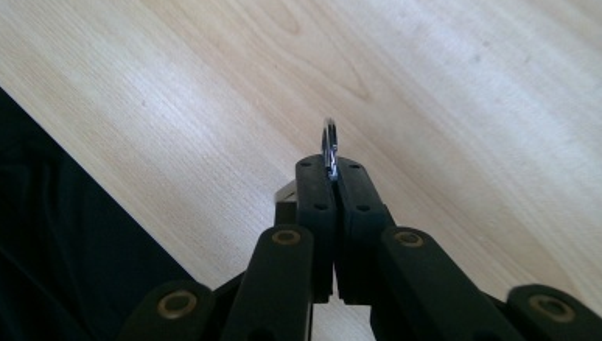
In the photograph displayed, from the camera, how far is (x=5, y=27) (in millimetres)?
190

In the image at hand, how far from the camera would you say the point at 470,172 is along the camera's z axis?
0.163 meters

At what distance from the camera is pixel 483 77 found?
0.524 ft

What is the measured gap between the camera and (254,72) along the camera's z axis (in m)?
0.173

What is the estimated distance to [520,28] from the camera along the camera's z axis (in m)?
0.156

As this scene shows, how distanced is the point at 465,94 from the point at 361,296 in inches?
4.80

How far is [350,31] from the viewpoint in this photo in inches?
6.54

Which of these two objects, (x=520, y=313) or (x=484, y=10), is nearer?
(x=520, y=313)

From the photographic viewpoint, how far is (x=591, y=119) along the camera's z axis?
15.5 centimetres

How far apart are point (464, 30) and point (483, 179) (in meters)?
0.072

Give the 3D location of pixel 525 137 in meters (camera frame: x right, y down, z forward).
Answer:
(0.106, -0.015, 0.159)

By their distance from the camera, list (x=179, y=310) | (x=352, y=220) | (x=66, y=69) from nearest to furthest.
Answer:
(x=179, y=310), (x=352, y=220), (x=66, y=69)

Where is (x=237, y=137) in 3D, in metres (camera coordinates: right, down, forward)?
(-0.033, -0.017, 0.177)

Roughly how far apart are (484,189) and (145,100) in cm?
18.0

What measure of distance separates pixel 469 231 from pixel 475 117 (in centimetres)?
5.5

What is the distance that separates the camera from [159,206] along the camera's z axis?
0.605 ft

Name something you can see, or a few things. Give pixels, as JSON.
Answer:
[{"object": "thin silvery metal ring", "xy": [329, 140]}]

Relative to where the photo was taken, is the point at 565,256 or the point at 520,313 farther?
the point at 565,256
